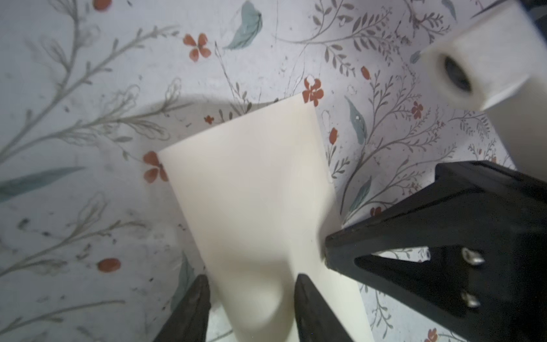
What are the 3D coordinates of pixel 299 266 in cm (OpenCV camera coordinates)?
(1.3, 5.0, 12.8)

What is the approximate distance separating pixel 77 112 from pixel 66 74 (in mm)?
14

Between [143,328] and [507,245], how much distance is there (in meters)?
0.153

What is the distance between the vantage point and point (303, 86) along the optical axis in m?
0.128

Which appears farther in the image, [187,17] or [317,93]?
[317,93]

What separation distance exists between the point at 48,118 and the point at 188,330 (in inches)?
3.38

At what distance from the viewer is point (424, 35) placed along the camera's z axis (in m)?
0.184

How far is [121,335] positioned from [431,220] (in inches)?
5.74

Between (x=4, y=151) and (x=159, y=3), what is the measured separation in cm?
7.9

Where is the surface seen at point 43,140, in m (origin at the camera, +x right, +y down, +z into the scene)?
(-0.085, -0.010, 0.072)

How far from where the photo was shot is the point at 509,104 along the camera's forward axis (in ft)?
0.331

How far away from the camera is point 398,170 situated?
178mm

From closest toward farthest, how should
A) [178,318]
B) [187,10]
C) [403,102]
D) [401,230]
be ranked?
1. [178,318]
2. [187,10]
3. [401,230]
4. [403,102]

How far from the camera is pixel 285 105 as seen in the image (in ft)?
0.397

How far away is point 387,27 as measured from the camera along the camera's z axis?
0.531 feet

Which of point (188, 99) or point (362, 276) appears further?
point (362, 276)

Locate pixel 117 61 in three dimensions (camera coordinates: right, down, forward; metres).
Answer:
(-0.064, -0.042, 0.081)

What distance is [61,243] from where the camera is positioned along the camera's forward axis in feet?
0.251

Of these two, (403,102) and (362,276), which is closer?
(362,276)

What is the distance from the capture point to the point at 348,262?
0.428ft

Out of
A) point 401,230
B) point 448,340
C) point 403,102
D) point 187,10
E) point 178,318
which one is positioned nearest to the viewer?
point 178,318

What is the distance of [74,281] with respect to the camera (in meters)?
0.080

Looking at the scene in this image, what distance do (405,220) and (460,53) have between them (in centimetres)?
7.1
